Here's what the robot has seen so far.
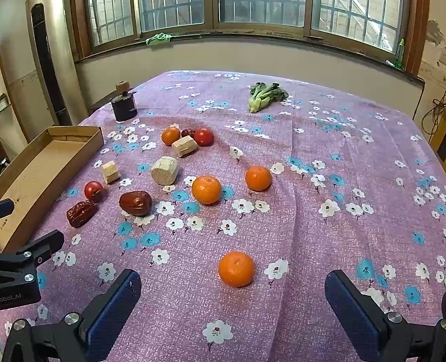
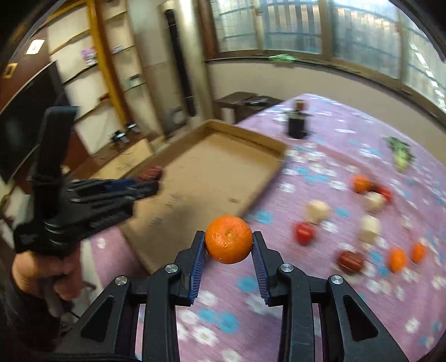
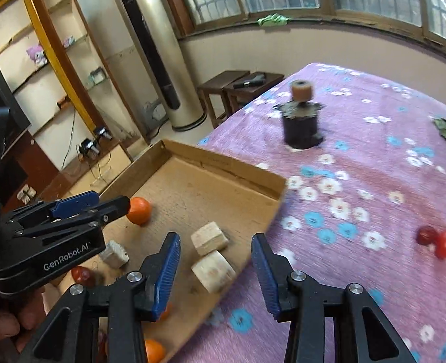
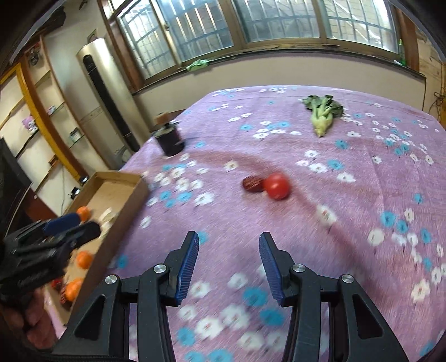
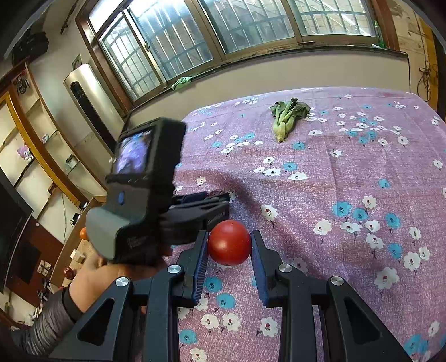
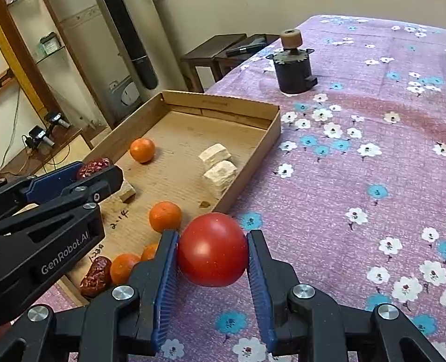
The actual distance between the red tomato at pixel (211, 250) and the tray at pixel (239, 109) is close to 11 inches.
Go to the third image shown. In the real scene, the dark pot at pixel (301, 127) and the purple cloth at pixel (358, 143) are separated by 4 inches, point to point.
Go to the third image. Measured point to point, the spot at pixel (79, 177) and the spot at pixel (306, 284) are 67 inches apart.
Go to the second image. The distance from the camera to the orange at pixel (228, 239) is 4 inches.
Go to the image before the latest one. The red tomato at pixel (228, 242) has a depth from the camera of 4 inches.
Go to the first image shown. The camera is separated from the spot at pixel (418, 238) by 8 inches.
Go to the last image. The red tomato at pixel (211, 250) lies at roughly 4 inches from the camera.
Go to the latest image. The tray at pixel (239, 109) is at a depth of 15 inches.
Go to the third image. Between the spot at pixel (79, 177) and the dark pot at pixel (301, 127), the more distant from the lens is the spot at pixel (79, 177).
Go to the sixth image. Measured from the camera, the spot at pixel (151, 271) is 4 inches away.
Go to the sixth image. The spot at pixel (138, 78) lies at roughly 75 inches from the camera.
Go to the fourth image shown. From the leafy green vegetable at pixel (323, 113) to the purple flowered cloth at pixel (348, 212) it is 8 inches.
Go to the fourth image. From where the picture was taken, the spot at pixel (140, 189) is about 10 inches away.
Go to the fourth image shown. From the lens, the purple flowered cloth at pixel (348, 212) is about 6 inches away.
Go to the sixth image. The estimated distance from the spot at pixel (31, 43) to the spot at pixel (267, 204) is 79 inches.
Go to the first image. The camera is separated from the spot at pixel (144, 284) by 7 inches.
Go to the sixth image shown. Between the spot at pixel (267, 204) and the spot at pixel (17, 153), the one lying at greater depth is the spot at pixel (17, 153).
